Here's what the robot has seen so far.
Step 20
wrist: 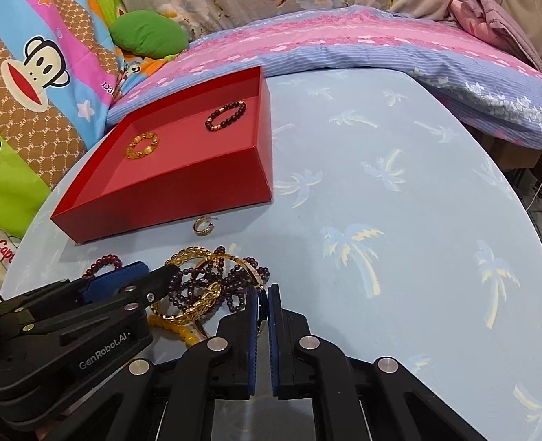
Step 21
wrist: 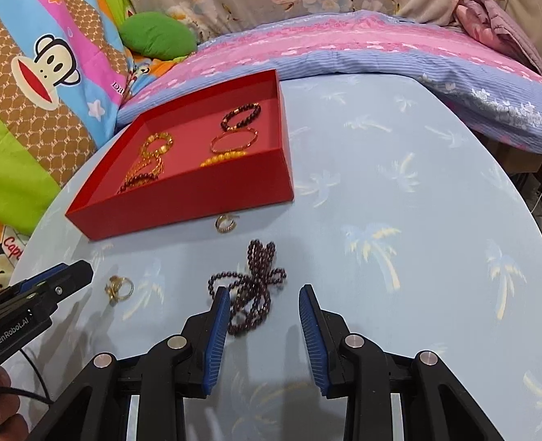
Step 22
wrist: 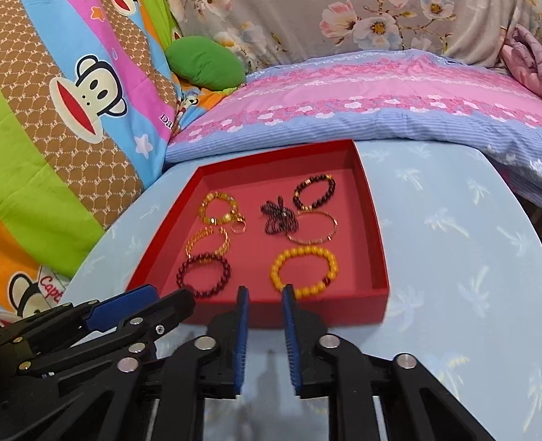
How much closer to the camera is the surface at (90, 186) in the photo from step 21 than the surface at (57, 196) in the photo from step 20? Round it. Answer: 10cm
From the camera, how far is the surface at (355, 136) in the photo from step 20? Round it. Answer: 23cm
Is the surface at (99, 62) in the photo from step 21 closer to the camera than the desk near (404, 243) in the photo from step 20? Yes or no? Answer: no
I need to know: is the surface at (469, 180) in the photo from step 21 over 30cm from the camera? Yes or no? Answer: no
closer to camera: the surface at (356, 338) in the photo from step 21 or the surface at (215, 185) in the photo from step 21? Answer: the surface at (356, 338) in the photo from step 21
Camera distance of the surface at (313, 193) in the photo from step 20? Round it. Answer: 19cm
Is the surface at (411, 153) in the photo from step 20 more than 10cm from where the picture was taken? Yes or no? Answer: yes
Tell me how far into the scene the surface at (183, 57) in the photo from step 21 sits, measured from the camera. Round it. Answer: 82cm
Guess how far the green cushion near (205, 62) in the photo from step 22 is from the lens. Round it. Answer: 81cm
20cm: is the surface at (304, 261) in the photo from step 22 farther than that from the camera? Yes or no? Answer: yes
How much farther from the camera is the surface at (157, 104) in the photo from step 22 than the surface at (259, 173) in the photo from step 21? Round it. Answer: 41cm
